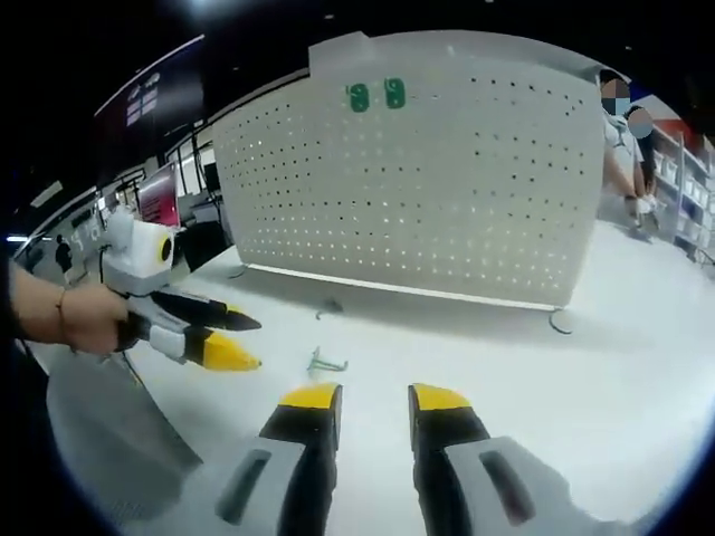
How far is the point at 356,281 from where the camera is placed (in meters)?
0.436

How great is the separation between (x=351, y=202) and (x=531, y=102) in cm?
30.5

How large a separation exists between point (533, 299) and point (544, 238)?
0.352 ft

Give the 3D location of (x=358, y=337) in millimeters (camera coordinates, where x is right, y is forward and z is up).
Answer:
(-18, 319, -89)

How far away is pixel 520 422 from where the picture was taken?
174 mm

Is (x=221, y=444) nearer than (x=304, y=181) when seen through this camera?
Yes

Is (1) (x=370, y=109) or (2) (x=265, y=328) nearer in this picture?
(1) (x=370, y=109)

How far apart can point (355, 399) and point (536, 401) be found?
20.9cm

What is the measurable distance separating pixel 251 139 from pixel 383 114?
0.854 feet

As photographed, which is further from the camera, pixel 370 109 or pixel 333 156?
pixel 333 156

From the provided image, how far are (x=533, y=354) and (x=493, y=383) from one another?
0.081 meters

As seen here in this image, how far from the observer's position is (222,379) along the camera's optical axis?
0.253 meters

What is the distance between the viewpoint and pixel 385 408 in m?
0.221

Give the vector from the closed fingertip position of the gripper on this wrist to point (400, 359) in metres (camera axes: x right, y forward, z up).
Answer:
(0.025, 0.152, -0.051)

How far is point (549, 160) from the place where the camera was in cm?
21.3

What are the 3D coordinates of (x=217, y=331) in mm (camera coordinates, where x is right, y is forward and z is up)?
(-265, 336, -99)

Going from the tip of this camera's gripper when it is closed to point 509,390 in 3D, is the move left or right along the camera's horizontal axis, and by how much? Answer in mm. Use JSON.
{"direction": "right", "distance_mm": 148}

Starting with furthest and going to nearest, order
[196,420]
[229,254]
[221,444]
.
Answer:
[229,254], [196,420], [221,444]

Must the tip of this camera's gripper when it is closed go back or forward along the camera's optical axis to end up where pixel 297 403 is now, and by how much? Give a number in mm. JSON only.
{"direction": "back", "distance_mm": 50}

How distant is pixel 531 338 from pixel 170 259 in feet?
1.493

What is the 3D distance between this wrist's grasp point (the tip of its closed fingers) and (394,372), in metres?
0.149

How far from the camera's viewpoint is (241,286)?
1.521 ft

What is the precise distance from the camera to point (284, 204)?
0.402 m

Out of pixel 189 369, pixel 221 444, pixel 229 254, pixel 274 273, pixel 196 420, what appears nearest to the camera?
pixel 221 444

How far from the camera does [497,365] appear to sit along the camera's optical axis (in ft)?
0.812

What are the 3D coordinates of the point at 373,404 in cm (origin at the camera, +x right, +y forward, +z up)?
(0.3, 22.6, -14.1)

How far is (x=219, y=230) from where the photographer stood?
2.284 m
